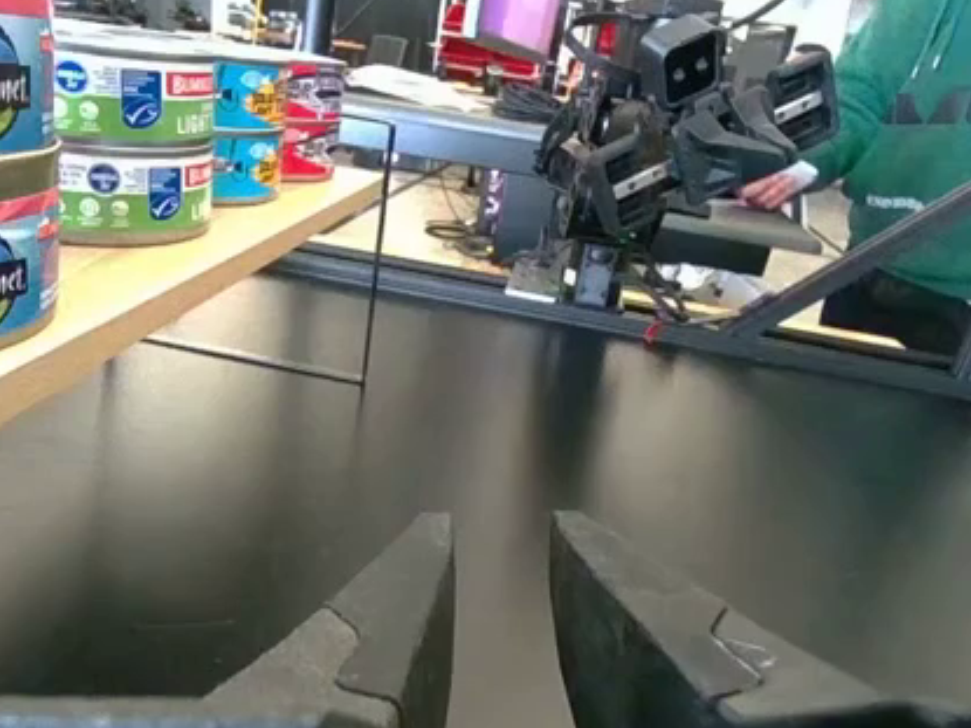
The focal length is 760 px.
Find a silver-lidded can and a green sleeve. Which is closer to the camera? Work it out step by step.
Silver-lidded can: pixel (134, 190), depth ~ 26.0 cm
Green sleeve: pixel (866, 71), depth ~ 88.5 cm
Comparison: 26.0 < 88.5
Closer to the camera: silver-lidded can
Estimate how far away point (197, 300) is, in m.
0.26
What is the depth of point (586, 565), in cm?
8.5
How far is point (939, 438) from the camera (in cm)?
63.4
